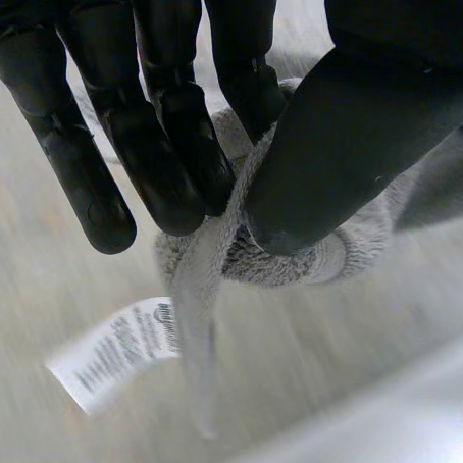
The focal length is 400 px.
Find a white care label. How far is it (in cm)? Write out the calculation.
Location: (117, 351)
Edge pixels: (101, 323), (134, 373)
Size in pixels = sqrt((134 - 101)**2 + (373 - 323)**2) = 60 px
Real size ~ 8.0 cm
Depth = focal length * real size / size in pixels = 400 * 8.0 / 60 = 53.3 cm
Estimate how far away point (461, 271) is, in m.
0.657
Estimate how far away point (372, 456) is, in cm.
43.3
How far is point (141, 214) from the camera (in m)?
0.554
